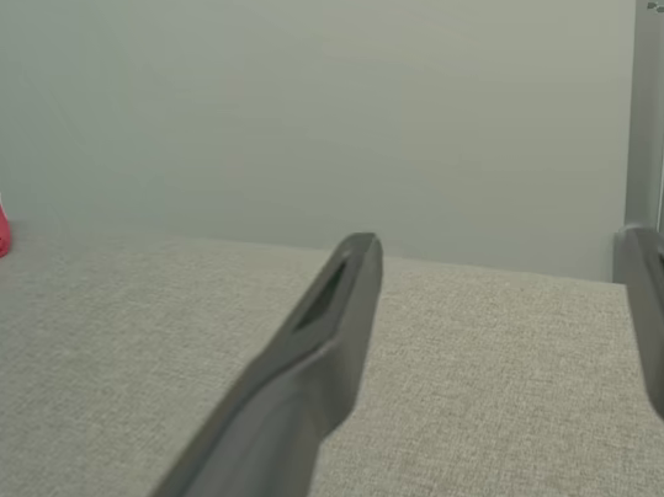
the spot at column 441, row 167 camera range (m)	0.664
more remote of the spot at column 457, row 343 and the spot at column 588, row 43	spot at column 588, row 43
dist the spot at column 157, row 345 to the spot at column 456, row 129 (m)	0.396
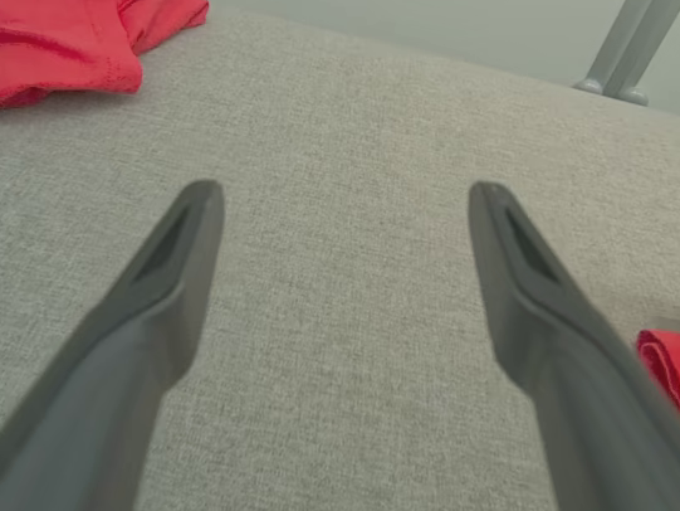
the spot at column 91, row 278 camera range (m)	0.239
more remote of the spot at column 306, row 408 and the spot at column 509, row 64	spot at column 509, row 64
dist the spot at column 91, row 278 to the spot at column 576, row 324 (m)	0.203
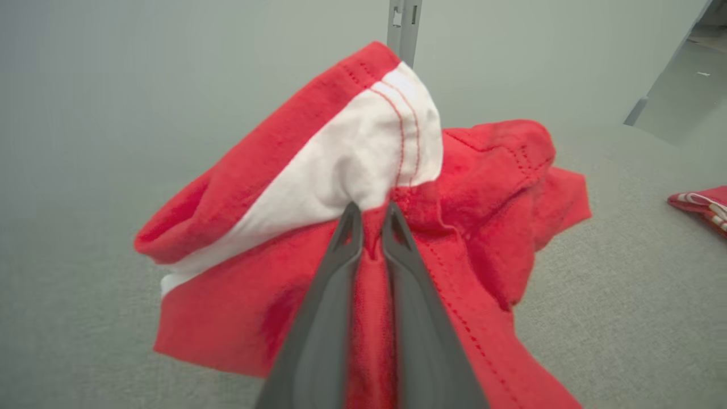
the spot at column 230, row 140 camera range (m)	0.617
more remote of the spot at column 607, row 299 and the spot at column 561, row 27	spot at column 561, row 27
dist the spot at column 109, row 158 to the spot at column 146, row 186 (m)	0.346
